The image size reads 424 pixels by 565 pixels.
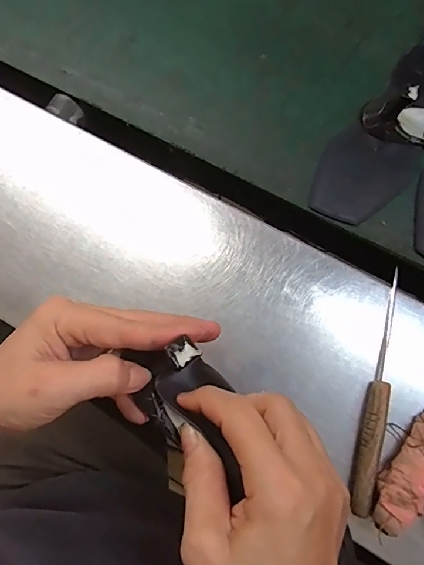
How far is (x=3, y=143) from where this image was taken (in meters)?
0.429

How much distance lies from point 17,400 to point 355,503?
0.253 m

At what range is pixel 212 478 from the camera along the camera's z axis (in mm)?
222

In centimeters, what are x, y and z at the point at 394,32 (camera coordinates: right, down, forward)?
(20.0, -27.4, 44.7)

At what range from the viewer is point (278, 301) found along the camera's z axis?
0.372m

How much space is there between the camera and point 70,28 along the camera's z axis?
489mm

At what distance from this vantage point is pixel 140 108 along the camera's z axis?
453 mm

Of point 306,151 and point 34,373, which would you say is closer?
point 34,373

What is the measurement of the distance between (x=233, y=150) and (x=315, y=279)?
163mm

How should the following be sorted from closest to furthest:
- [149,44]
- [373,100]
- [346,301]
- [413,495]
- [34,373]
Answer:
[34,373], [413,495], [346,301], [373,100], [149,44]

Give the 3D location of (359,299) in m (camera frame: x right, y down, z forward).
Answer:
(0.130, 0.015, 0.369)

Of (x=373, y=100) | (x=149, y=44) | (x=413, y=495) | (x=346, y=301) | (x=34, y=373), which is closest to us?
(x=34, y=373)

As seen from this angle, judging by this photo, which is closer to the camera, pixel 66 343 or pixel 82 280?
pixel 66 343

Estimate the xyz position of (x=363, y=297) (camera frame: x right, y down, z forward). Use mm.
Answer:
(134, 13, 369)

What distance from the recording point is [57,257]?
0.399 m

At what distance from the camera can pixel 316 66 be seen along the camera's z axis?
0.451m

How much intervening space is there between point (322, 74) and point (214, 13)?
0.145 m

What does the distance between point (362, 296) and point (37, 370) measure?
0.877 feet

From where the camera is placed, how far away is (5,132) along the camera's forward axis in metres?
0.433

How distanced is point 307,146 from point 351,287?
15.8cm

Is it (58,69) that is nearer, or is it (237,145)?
(237,145)

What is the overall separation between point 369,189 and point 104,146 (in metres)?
0.267

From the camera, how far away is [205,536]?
0.203 m
